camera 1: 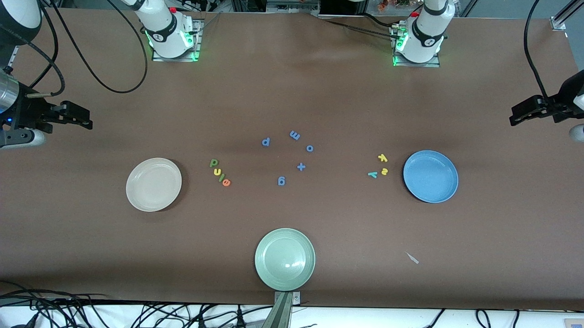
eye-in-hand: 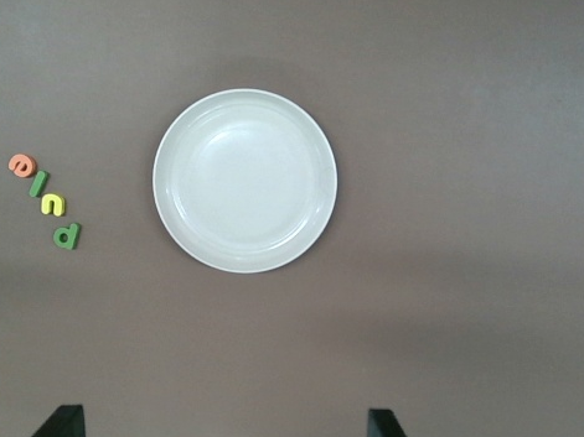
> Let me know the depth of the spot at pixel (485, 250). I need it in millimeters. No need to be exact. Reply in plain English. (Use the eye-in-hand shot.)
Approximately 564 mm.
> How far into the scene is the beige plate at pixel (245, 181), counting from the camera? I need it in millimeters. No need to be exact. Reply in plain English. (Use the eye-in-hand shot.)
537 mm from the camera.
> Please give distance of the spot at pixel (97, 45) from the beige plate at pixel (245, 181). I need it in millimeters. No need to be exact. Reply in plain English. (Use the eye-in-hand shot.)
Around 215 mm, point to point.
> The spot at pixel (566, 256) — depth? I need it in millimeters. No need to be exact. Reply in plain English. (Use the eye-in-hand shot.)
Close to 569 mm.
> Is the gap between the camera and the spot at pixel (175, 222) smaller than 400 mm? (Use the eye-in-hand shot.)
no
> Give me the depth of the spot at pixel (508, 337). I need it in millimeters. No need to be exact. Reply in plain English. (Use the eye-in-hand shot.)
582 mm.
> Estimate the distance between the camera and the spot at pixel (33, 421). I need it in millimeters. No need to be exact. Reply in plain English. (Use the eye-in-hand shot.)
Maybe 581 mm.
